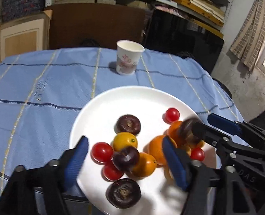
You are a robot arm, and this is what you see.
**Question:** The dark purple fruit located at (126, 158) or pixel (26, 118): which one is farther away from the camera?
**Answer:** Pixel (26, 118).

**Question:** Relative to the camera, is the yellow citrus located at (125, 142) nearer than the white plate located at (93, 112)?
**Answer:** Yep.

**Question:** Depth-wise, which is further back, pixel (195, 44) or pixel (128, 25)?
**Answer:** Pixel (195, 44).

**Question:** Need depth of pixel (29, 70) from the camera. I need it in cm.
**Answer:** Approximately 27.0 cm.

